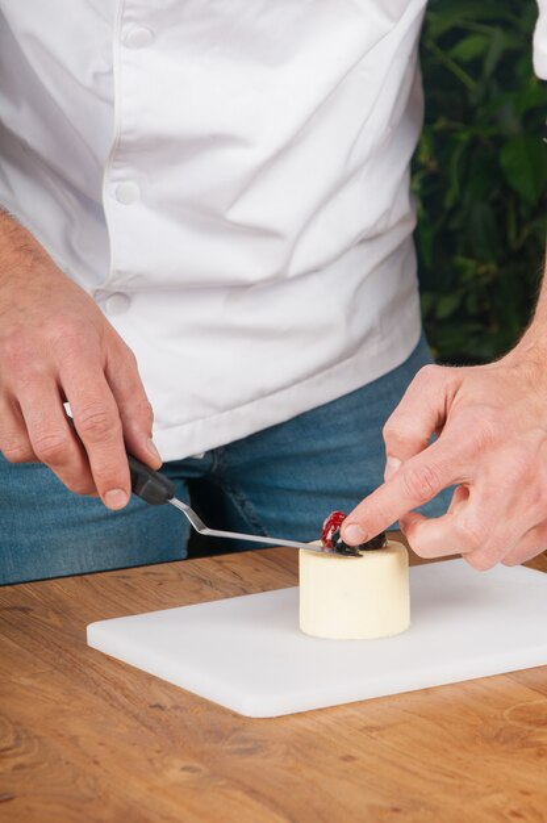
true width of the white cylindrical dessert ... 0.07 m
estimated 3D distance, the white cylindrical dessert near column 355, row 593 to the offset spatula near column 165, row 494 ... 0.15 m
